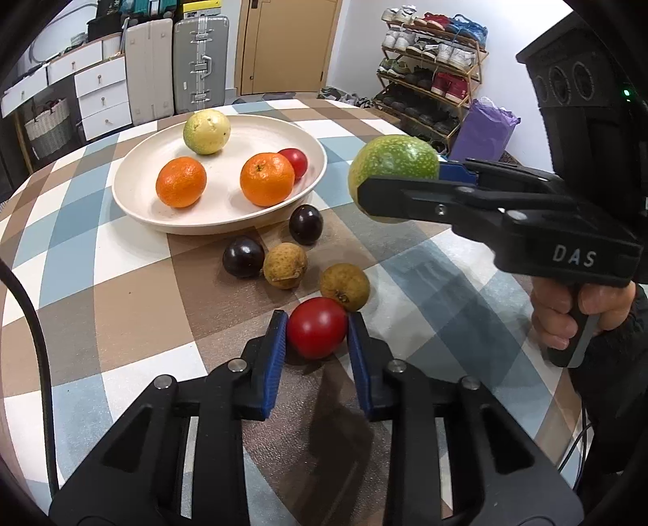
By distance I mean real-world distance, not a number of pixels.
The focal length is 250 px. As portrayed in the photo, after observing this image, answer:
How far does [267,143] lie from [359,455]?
0.323m

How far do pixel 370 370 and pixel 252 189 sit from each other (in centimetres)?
16.9

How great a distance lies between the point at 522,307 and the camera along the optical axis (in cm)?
19.3

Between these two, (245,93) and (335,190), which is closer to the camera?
(335,190)

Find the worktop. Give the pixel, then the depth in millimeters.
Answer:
[134, 283], 150 millimeters

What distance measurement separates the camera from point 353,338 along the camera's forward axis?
10.0 centimetres

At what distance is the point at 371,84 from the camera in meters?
1.901

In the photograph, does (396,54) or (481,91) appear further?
(396,54)

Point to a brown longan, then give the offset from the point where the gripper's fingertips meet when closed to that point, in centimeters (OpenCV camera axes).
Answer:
[344, 286], offset (1.6, -1.5, 1.5)

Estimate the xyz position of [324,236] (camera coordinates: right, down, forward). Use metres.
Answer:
(0.006, -0.015, 0.211)

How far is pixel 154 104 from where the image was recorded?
1226 mm

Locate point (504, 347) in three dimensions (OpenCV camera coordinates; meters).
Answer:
(0.162, 0.081, 0.160)

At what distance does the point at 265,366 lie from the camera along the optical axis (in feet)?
0.261

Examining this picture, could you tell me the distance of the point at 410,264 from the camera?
20.5 centimetres

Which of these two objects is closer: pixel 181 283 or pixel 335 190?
pixel 181 283

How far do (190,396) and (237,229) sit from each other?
0.136 metres

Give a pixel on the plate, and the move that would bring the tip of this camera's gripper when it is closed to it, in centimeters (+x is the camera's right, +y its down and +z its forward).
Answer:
[134, 202], offset (-17.7, -8.5, 5.9)

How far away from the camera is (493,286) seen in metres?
0.206

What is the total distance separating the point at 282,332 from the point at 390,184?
77mm

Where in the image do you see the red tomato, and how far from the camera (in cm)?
[317, 327], 11.3 cm

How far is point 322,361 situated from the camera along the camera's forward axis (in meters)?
0.142
